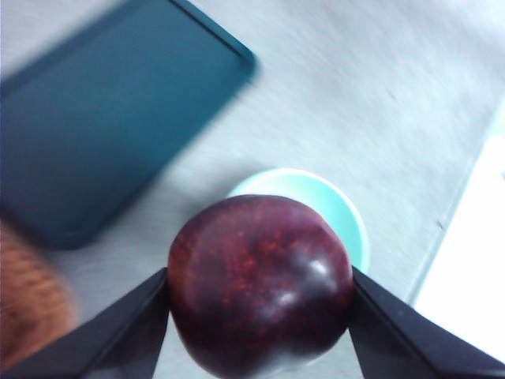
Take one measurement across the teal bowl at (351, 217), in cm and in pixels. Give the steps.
Real size ~ 10.6 cm
Edges: (253, 175), (367, 238)
Apparent size = sqrt((367 - 253)**2 + (238 - 175)**2) = 130 px
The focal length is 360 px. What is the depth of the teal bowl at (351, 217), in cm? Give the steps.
Distance = focal length * real size / apparent size = 360 * 10.6 / 130 = 29.4 cm
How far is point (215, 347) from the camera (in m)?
0.100
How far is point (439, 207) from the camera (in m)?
0.386
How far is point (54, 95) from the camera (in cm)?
32.3
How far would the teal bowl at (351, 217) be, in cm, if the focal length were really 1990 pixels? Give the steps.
Distance = focal length * real size / apparent size = 1990 * 10.6 / 130 = 162.3 cm
